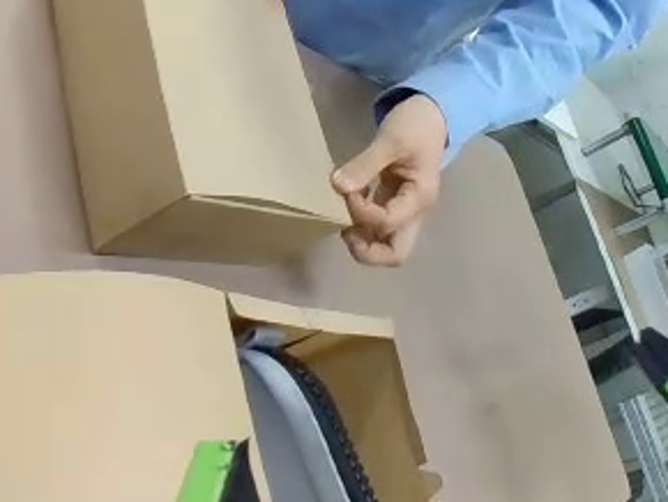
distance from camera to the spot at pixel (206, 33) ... 53.8 cm
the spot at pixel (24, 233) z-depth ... 47.0 cm
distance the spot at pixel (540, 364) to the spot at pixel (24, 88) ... 75.8 cm
